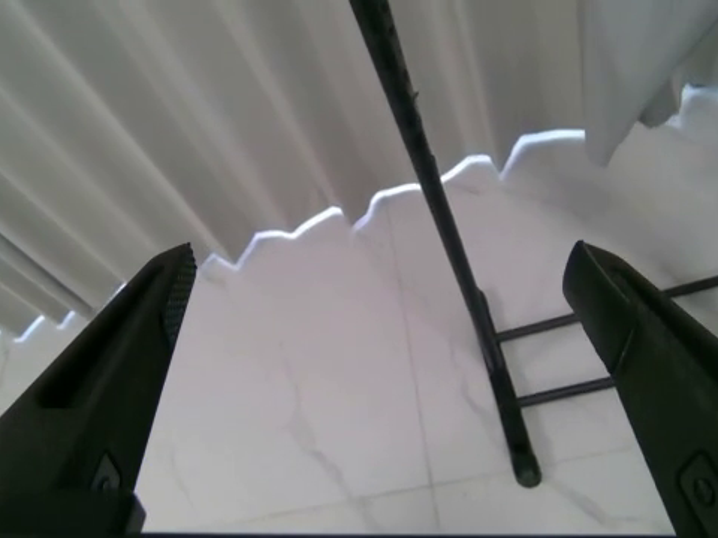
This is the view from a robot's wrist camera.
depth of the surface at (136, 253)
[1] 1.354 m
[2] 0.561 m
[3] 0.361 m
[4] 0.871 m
1
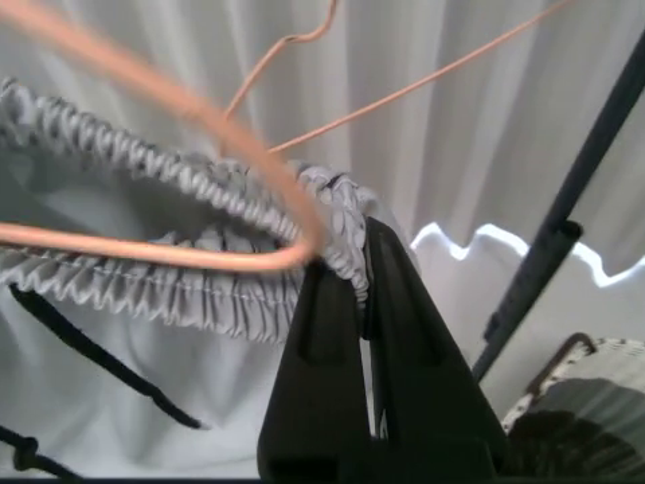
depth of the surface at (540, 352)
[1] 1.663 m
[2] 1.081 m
2
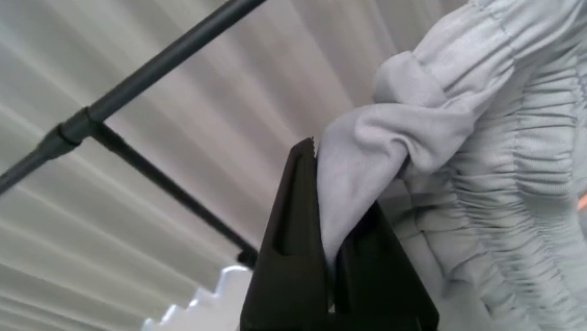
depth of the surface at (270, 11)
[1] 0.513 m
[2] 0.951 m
2
